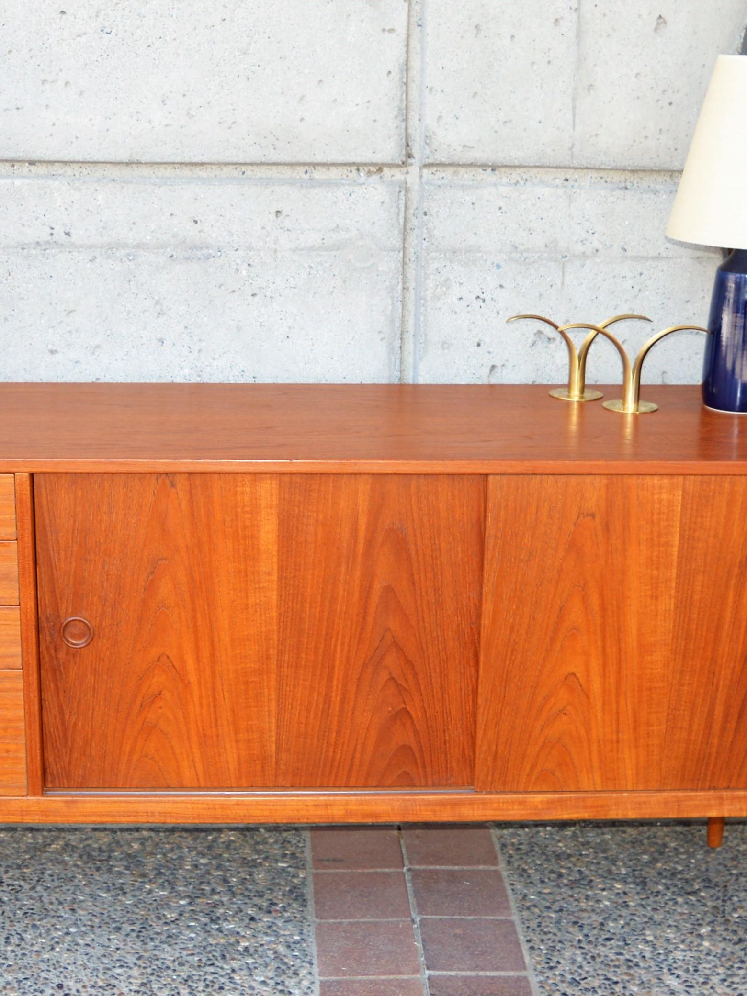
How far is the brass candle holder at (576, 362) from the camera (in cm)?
249.6
